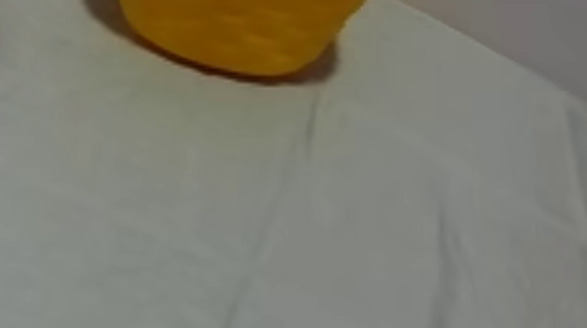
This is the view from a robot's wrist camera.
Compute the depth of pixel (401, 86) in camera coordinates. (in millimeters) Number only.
523
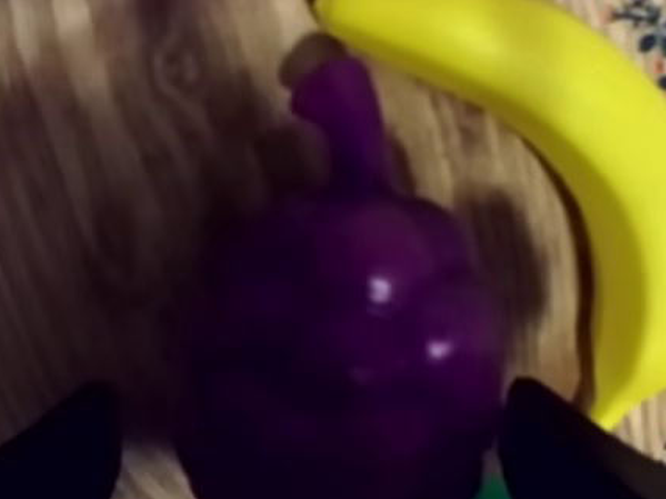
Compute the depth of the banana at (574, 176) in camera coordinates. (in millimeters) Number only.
126
